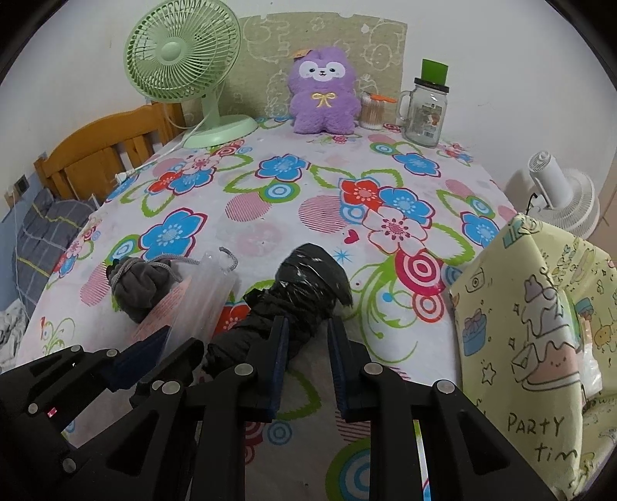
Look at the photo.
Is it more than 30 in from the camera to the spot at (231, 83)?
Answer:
No.
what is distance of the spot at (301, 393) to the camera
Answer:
Roughly 5.3 in.
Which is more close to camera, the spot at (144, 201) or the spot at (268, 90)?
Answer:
The spot at (144, 201).
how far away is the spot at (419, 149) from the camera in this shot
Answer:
Roughly 15.1 in.
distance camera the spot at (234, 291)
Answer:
Roughly 7.3 in.
